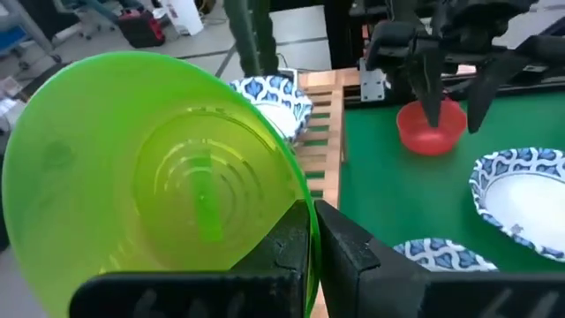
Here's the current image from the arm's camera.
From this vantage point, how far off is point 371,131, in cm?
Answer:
60.7 centimeters
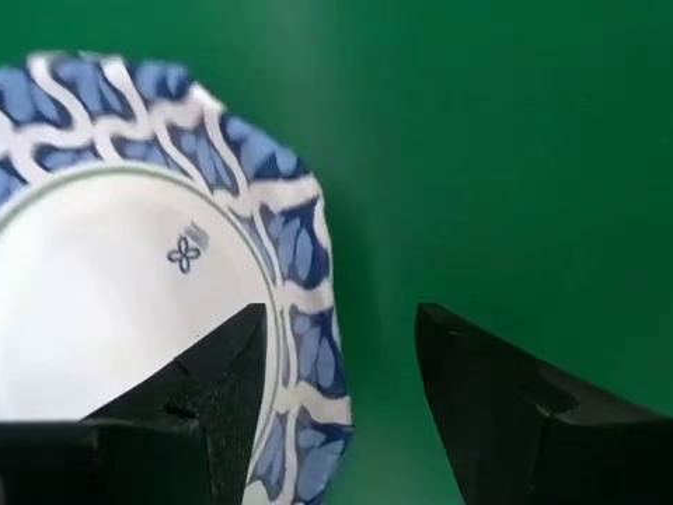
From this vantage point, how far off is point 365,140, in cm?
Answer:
16.0 centimeters
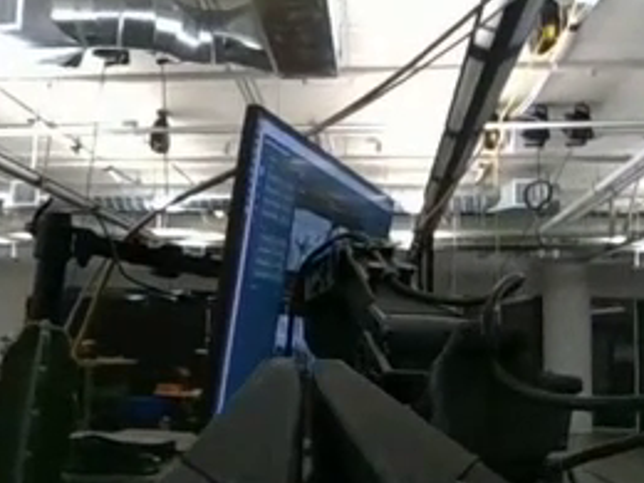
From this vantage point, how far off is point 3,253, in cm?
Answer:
522.7 centimeters
